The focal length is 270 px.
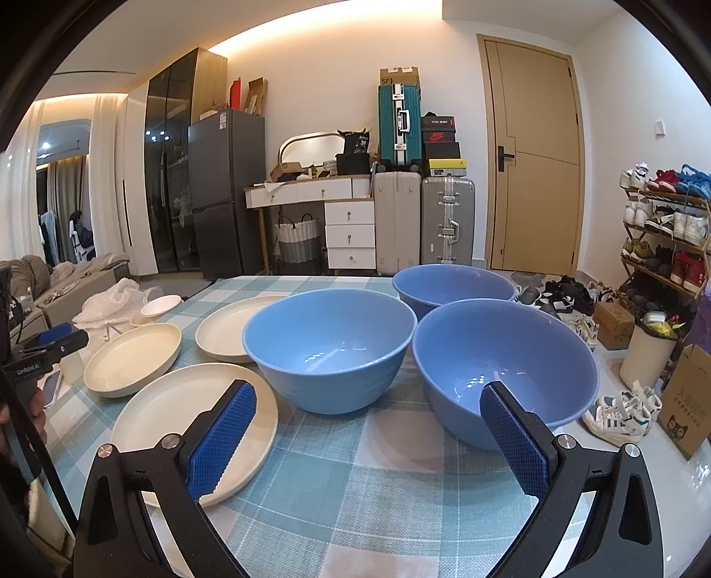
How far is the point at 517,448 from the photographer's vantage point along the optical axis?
0.07 meters

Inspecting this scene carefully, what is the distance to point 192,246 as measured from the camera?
2139mm

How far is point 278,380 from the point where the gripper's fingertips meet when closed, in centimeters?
10.0

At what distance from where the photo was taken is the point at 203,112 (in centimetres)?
161.3

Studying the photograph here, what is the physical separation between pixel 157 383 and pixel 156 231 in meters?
2.86

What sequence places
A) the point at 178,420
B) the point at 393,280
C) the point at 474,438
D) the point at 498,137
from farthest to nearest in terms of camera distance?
the point at 498,137 → the point at 393,280 → the point at 178,420 → the point at 474,438

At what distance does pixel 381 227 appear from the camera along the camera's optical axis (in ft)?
5.70

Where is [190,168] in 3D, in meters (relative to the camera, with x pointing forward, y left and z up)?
(1.720, 1.511, 1.189)

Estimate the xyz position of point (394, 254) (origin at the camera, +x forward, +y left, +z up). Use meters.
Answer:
(1.793, -0.177, 0.359)

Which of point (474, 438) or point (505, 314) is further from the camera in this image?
point (505, 314)

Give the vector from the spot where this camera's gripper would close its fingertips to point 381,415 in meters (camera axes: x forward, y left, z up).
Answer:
(0.126, -0.012, -0.069)

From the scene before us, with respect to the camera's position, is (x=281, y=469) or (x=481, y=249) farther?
(x=481, y=249)

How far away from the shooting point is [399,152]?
1539 millimetres

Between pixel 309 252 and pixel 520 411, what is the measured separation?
200.0 centimetres

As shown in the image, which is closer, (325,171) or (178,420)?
(178,420)

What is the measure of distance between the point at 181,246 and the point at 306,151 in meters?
1.51

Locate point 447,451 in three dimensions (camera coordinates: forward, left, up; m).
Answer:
(0.210, -0.070, -0.126)

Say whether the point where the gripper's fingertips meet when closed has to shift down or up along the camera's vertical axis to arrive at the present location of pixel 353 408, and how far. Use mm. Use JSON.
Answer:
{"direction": "down", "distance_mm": 52}

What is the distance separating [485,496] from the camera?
0.16 m

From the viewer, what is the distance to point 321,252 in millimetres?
2065

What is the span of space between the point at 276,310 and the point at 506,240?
7.334 ft

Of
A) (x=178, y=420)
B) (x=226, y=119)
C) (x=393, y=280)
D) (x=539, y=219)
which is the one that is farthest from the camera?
(x=539, y=219)

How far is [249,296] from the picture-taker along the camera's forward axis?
55.9cm

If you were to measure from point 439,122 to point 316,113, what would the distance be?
1.05 metres

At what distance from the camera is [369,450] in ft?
0.71

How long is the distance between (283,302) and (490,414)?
0.853 ft

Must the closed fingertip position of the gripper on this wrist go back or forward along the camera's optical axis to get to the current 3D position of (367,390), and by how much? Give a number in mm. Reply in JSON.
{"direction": "forward", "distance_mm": 83}
